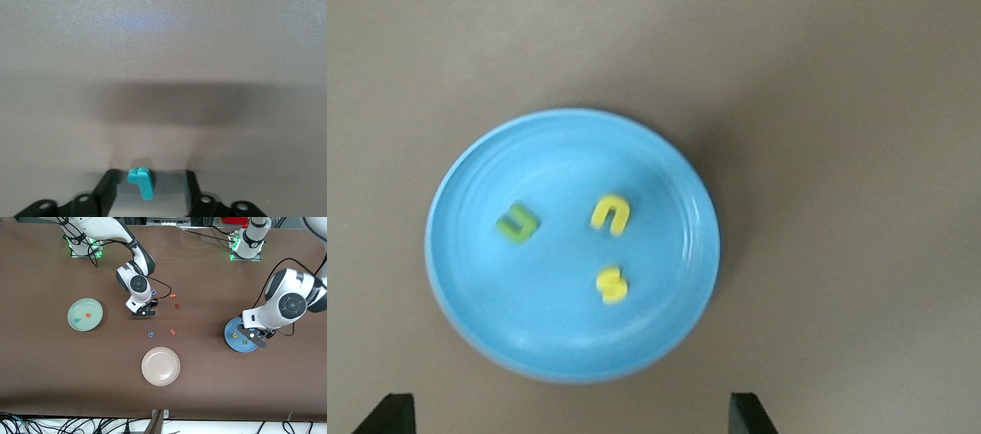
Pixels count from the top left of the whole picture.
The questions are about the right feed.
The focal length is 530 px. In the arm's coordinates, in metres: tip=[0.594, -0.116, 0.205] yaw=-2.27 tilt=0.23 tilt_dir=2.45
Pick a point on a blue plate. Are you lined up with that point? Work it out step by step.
Blue plate: at (576, 137)
Going straight down, the gripper lands at: (590, 199)
Offset right in the picture ≈ -0.009 m
Offset up in the picture ≈ 0.045 m
Picture right, in the arm's axes = (cos(yaw), sin(yaw)) = (cos(-2.27), sin(-2.27)) = (-0.644, -0.765)
Picture up, in the arm's axes = (-sin(yaw), cos(yaw)) = (0.765, -0.644)
Move = offset right × picture right + offset up × picture up = -0.009 × (-0.644, -0.765) + 0.045 × (0.765, -0.644) = (0.040, -0.022) m
Goal = tip + move = (0.594, -0.116) + (0.040, -0.022) = (0.634, -0.138) m
Length of the move = √(0.040² + (-0.022)²) = 0.046 m
Lined up (within 0.02 m)? 0.046 ≥ 0.02, so no
